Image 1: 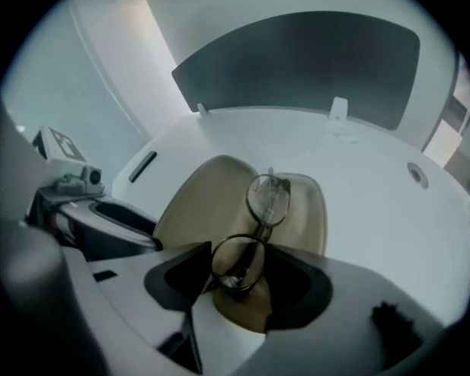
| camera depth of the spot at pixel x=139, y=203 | 25.3 centimetres |
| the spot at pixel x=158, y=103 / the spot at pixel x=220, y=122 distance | 59.8 centimetres |
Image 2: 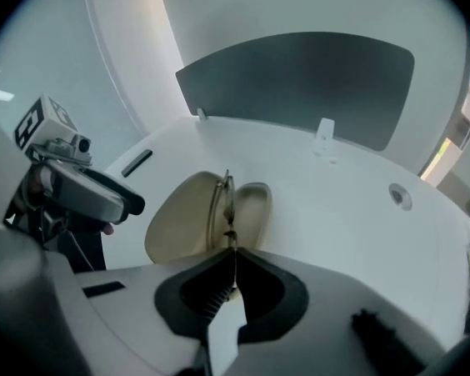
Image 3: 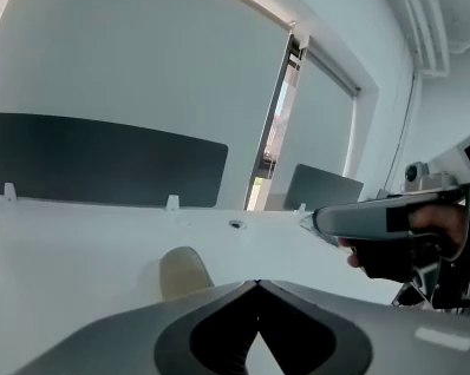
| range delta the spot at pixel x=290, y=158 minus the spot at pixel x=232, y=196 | 15.2 centimetres |
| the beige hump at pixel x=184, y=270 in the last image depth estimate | 25.9 centimetres |
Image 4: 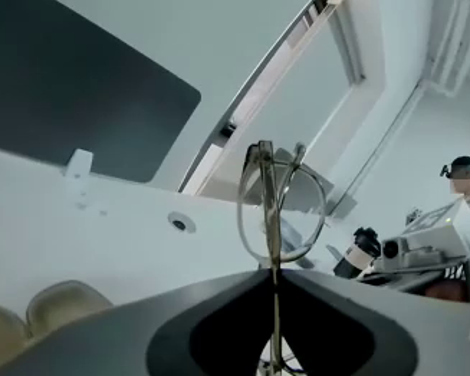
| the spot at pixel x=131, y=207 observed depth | 41.8 centimetres |
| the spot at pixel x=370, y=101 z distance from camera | 120.1 centimetres |
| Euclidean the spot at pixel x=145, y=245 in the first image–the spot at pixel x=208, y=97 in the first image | 53.7 centimetres |
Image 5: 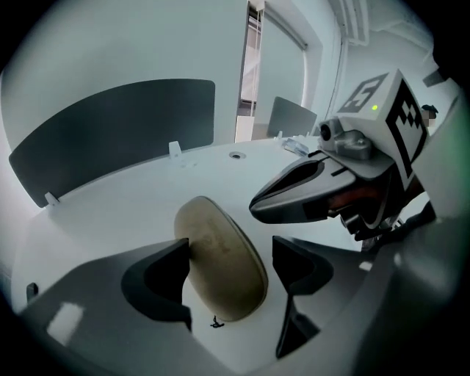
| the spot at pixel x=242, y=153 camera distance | 43.6 centimetres |
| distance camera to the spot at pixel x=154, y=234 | 16.4 centimetres |
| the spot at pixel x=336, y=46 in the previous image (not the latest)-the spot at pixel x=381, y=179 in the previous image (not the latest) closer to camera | The spot at pixel x=336, y=46 in the previous image (not the latest) |
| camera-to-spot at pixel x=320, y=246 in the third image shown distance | 56.9 centimetres |
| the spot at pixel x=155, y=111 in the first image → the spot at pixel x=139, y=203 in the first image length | 68.4 centimetres |
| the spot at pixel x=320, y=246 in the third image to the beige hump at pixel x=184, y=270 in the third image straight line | 50.0 centimetres |
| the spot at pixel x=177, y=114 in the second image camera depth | 76.8 centimetres |
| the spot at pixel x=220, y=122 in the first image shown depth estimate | 35.4 centimetres |
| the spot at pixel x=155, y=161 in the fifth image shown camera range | 33.5 centimetres |
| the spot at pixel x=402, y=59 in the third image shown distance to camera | 116.7 centimetres |
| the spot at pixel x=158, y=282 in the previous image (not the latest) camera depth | 31.1 centimetres |
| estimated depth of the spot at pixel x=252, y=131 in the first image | 26.0 centimetres |
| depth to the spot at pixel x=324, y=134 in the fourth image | 136.7 centimetres |
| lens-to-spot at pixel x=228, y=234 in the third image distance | 53.6 centimetres |
